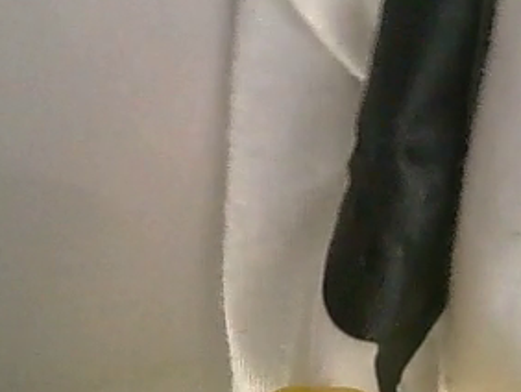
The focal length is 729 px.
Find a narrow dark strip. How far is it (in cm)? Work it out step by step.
Position in the image: (436, 84)
Opposite edges: (372, 58), (481, 78)
Size in the image = √((481 - 372)² + (78 - 58)²) = 111 px
Actual size ≈ 1.4 cm
Depth = focal length × actual size / size in the image = 729 × 1.4 / 111 = 9.2 cm
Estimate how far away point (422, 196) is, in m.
0.09
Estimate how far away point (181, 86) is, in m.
0.09
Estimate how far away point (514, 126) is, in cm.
9.0
